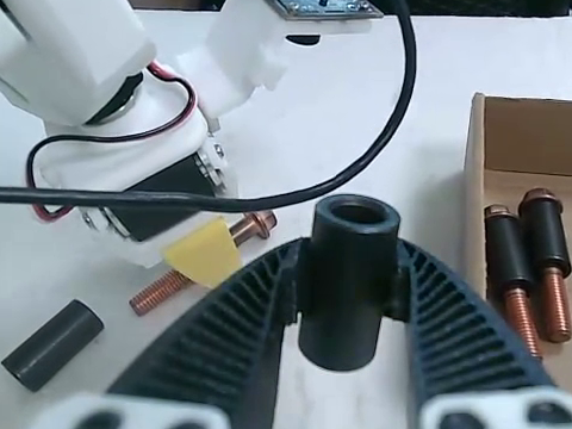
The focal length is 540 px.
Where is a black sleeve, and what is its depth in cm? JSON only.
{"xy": [352, 284], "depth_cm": 12.5}
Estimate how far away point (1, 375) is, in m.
0.227
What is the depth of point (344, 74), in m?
0.408
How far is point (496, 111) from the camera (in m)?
0.289
